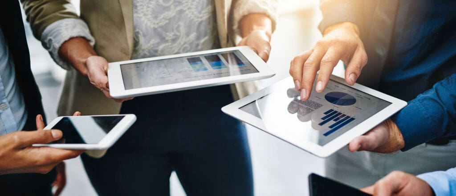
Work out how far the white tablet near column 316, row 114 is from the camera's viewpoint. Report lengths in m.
The camera is 0.709 m from the white tablet near column 316, row 114.
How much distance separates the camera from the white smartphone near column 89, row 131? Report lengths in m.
Its depth is about 0.696 m.
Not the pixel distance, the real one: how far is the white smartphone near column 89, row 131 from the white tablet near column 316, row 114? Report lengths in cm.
Close to 33.5 cm.
